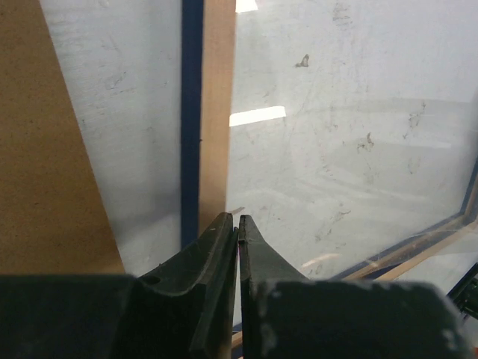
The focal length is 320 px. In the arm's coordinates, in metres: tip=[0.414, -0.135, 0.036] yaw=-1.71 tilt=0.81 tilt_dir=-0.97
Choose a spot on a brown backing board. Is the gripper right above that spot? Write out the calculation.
Brown backing board: pixel (22, 224)
Going straight down, the gripper lands at: (209, 202)
Error right in the image ≈ -0.080 m
Error up in the image ≈ 0.013 m, after correcting for the viewing angle (in raw pixels, the point is below the landing spot)
Image right, in the arm's axes = (cos(yaw), sin(yaw)) = (cos(-1.71), sin(-1.71)) = (-0.139, -0.990)
Image up, in the arm's axes = (-sin(yaw), cos(yaw)) = (0.990, -0.139)
Move = error right * image right + error up * image up = -0.080 * (-0.139, -0.990) + 0.013 * (0.990, -0.139) = (0.024, 0.077) m
Target = tip + move = (0.414, -0.135) + (0.024, 0.077) = (0.438, -0.058) m
Length of the move = sqrt(0.024^2 + 0.077^2) = 0.081 m
Lined up (within 0.02 m)? 0.081 >= 0.02, so no
